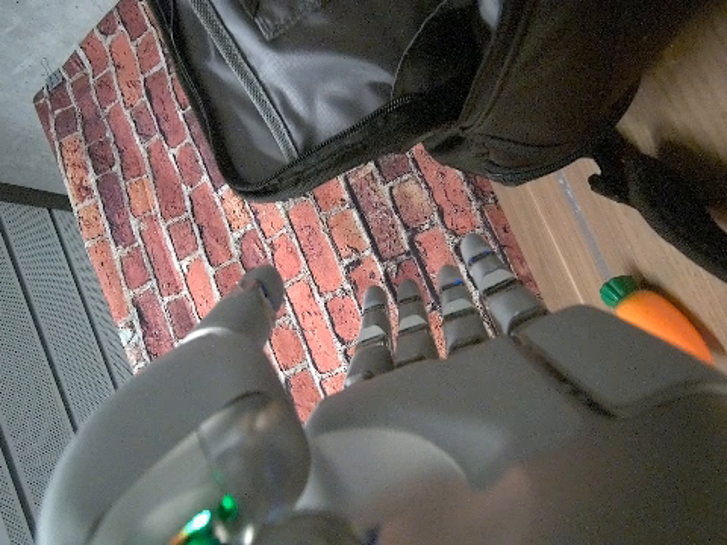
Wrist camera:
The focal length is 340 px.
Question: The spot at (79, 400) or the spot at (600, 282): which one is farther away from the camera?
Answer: the spot at (79, 400)

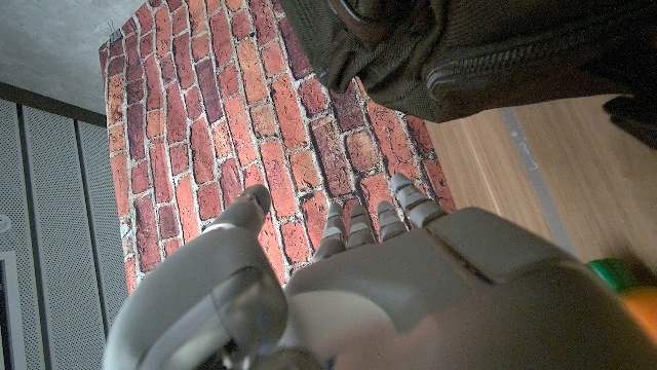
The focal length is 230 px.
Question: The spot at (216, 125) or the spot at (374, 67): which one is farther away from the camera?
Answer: the spot at (216, 125)

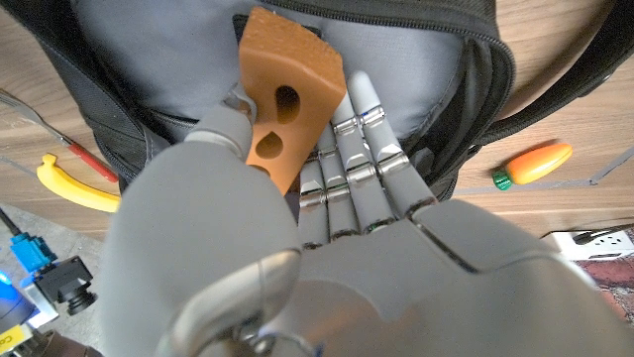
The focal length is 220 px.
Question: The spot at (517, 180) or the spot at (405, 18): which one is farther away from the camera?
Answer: the spot at (517, 180)

